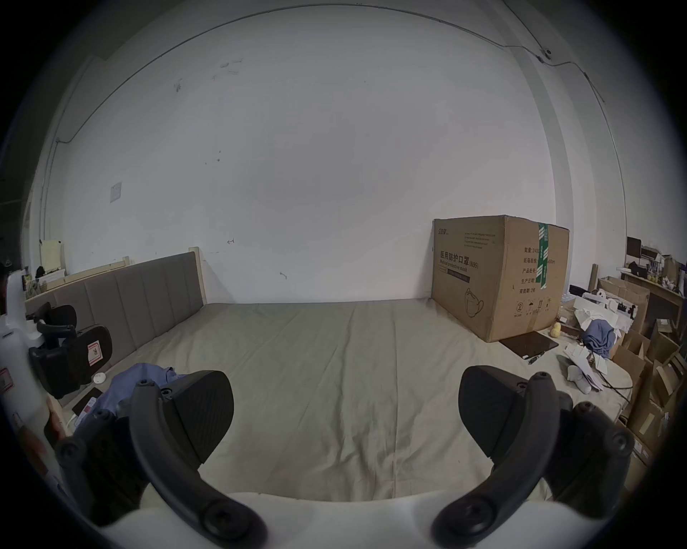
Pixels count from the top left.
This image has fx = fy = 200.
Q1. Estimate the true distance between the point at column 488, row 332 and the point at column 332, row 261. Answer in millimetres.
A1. 883

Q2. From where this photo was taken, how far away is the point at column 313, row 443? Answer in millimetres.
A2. 323

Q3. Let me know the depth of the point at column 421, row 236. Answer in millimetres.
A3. 1173

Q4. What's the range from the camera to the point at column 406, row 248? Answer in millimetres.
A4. 1187

